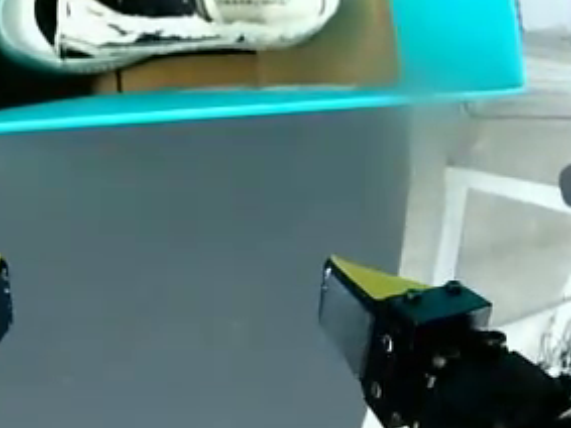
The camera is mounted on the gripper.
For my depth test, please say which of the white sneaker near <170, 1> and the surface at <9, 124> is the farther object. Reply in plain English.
The white sneaker near <170, 1>, I'd say.
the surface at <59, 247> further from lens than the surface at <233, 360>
No.
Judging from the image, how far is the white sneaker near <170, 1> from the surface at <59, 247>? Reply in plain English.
That's roughly 0.225 m.
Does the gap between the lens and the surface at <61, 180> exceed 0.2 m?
Yes.
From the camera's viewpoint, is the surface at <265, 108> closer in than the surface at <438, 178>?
Yes.
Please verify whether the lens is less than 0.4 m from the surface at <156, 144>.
Yes.
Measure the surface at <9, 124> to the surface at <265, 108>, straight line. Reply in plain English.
Roughly 0.119 m.
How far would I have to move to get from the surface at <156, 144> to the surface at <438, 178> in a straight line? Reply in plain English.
Straight line: 0.315 m.
